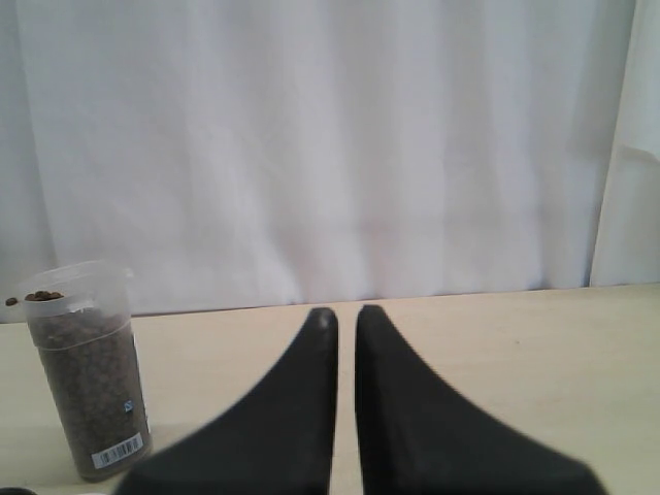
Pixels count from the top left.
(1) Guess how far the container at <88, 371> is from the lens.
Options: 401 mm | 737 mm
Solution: 401 mm
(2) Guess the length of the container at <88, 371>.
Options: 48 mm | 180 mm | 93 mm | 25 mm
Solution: 180 mm
